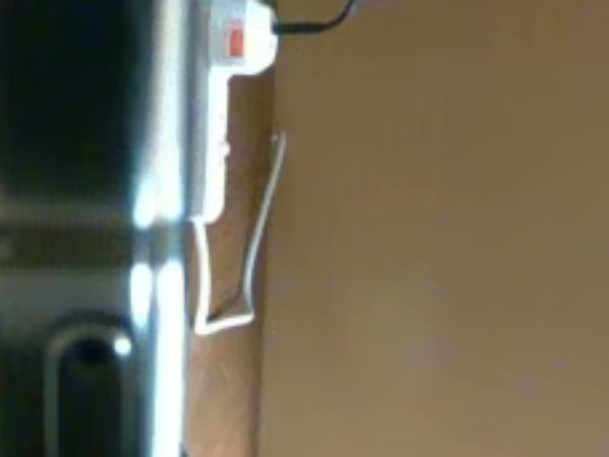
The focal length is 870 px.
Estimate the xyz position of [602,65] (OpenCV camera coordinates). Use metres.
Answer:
(0.276, -0.158, 0.896)

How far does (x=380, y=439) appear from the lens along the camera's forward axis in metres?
0.99

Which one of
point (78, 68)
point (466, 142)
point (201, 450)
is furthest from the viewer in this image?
point (466, 142)

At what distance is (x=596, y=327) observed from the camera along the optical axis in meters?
0.93

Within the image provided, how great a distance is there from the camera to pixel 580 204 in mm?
918

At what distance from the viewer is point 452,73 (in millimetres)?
916

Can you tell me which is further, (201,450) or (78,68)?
(201,450)

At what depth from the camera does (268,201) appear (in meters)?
0.94

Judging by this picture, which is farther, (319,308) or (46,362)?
(319,308)

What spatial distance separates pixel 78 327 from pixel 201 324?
640 mm

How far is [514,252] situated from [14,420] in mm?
903

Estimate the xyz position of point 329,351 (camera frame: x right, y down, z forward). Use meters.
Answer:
(0.023, 0.131, 0.979)

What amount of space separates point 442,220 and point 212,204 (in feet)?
1.29

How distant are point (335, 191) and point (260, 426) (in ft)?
0.91

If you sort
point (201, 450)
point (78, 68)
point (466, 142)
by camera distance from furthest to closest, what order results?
1. point (466, 142)
2. point (201, 450)
3. point (78, 68)

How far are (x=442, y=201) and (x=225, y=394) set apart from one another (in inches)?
11.96

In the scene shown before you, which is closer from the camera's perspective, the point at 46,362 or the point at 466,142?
the point at 46,362

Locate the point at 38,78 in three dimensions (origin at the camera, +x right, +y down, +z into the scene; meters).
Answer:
(-0.016, -0.009, 0.050)

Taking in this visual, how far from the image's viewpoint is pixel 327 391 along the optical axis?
0.99 m

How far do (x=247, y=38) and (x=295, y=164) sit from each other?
414 mm

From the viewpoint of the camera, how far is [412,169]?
3.069 feet

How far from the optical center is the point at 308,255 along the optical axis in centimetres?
96.6

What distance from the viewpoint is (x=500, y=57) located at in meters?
0.91
